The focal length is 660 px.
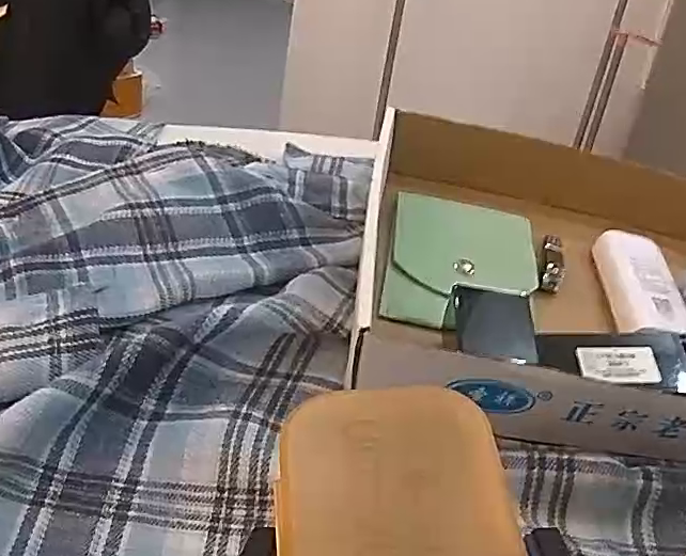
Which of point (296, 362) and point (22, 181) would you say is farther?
point (22, 181)

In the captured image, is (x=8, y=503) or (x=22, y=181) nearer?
(x=8, y=503)

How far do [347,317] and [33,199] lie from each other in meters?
0.16

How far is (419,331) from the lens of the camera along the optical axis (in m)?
0.27

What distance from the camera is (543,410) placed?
214mm

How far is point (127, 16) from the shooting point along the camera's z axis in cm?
125.7

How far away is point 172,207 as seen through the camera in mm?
293

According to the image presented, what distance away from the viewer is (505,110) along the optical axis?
1.68 m

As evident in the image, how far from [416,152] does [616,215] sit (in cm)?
12.4

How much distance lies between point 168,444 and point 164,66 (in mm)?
2724

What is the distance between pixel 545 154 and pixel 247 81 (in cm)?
237.3

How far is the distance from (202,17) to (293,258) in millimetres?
3422

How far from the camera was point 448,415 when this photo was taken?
0.391ft

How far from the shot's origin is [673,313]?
0.28 metres

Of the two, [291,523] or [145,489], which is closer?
[291,523]

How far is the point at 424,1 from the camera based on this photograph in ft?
5.10

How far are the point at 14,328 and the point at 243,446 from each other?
0.320 ft

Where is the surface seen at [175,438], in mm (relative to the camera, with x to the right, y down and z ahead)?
(-57, 52, 211)

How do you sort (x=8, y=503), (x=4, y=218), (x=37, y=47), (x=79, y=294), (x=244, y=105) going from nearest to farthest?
(x=8, y=503), (x=79, y=294), (x=4, y=218), (x=37, y=47), (x=244, y=105)

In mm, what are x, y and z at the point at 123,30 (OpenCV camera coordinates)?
(-463, -529, 1261)

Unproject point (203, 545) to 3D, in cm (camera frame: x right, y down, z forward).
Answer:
(-4.3, 7.9, 18.2)

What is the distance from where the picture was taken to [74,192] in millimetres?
294

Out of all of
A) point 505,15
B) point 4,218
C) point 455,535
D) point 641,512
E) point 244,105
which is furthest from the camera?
point 244,105
